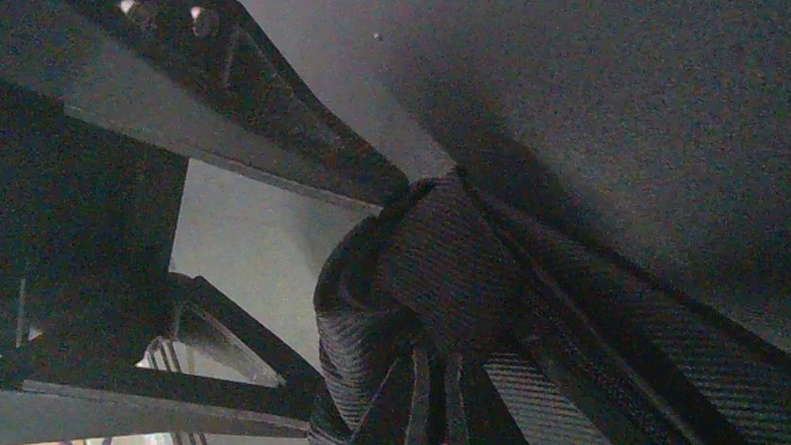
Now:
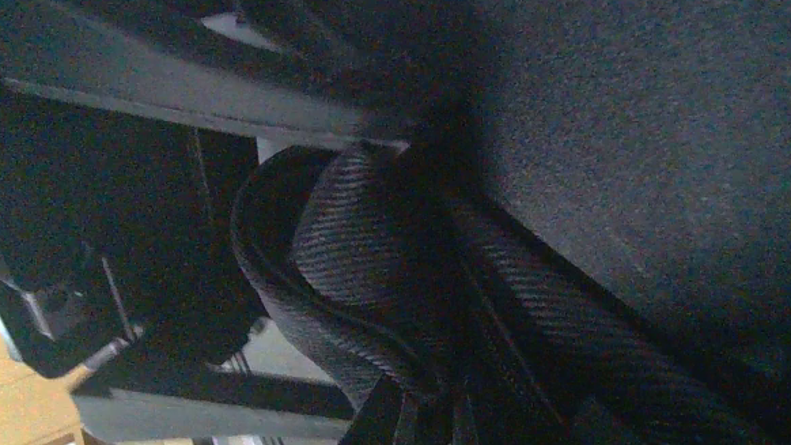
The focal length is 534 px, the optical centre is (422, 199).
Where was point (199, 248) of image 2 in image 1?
moved
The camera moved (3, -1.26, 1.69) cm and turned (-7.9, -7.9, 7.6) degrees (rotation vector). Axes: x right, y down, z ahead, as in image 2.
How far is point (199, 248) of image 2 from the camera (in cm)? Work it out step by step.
Same point in image 1: it moved, so can't triangulate
Depth by eye ≈ 14.0 cm
